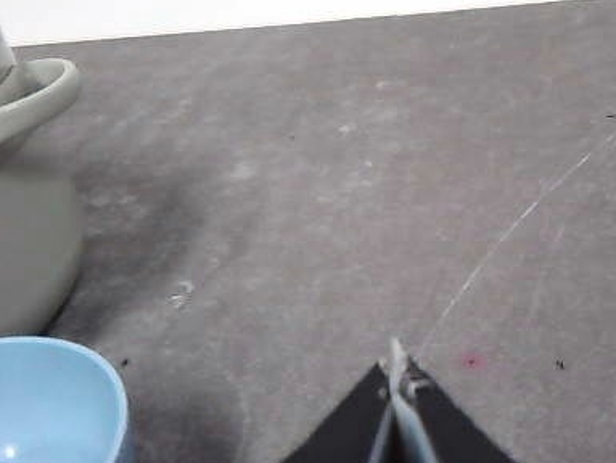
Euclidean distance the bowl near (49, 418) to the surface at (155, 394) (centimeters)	5.2
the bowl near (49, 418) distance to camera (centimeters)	28.4
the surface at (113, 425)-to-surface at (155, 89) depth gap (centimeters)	41.7
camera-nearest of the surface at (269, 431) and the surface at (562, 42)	surface at (269, 431)
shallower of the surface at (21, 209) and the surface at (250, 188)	surface at (21, 209)
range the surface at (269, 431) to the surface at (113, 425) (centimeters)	6.7
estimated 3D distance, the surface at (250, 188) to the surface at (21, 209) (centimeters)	17.0
